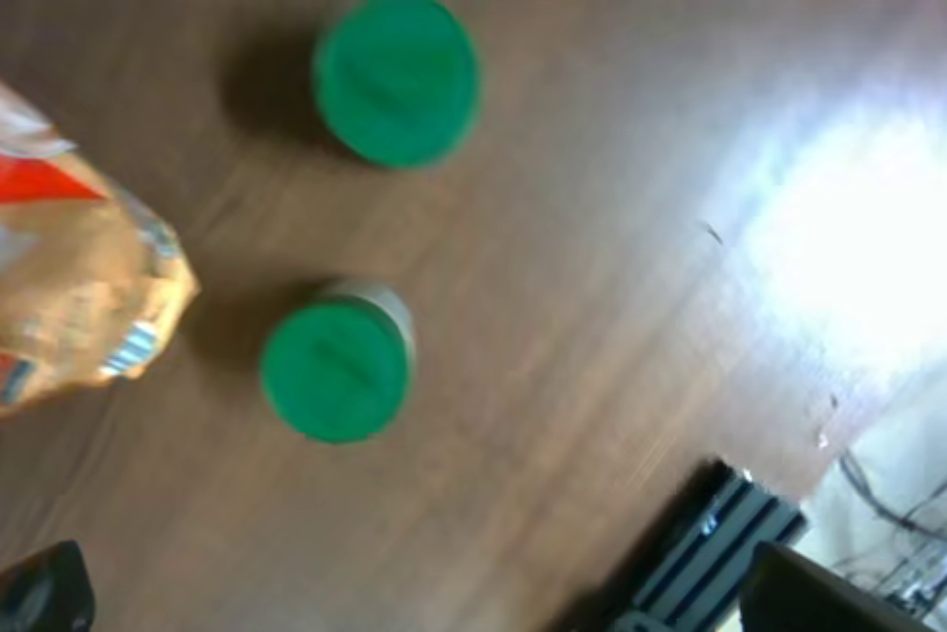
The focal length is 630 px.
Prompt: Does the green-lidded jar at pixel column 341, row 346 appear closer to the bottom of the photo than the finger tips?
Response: No.

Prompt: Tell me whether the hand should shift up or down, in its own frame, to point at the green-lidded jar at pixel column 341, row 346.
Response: Move the gripper down.

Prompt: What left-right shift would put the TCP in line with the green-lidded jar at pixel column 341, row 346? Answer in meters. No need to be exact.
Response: Something like 0.04 meters to the left.

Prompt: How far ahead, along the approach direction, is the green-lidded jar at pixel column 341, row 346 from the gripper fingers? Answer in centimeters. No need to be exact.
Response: It's 18 centimeters.

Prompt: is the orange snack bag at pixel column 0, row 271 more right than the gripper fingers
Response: no

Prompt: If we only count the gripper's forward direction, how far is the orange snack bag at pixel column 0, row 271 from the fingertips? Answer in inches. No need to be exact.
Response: 6 inches forward.

